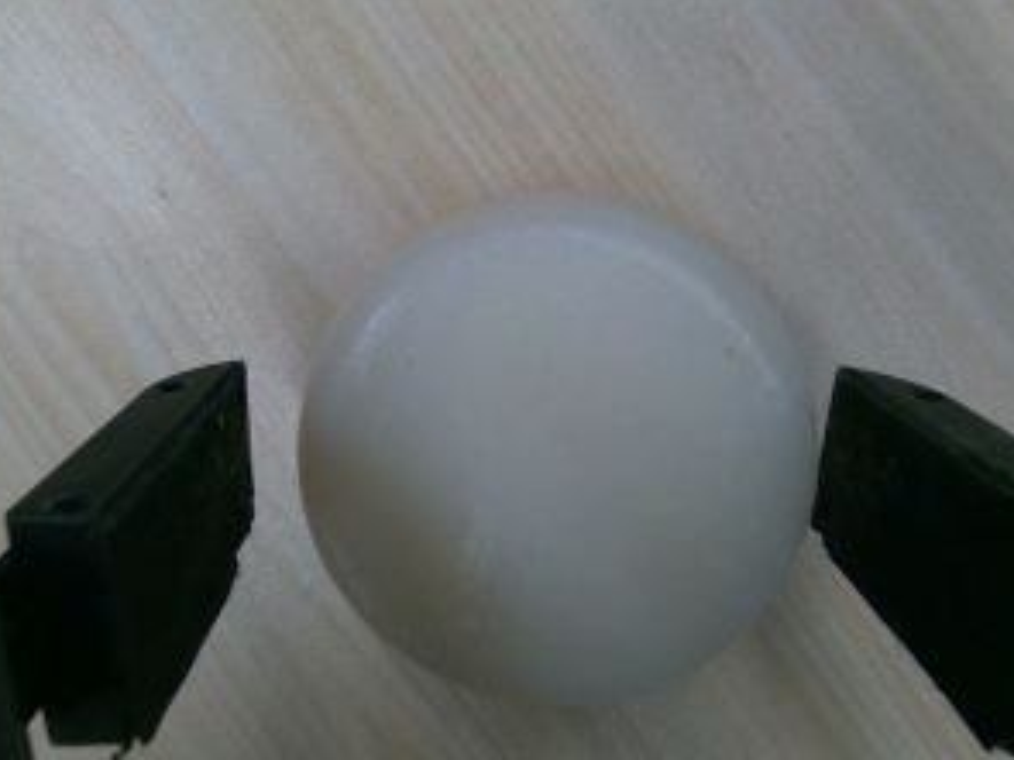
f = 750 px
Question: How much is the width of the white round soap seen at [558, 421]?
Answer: ~63 millimeters

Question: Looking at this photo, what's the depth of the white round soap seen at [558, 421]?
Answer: ~88 millimeters

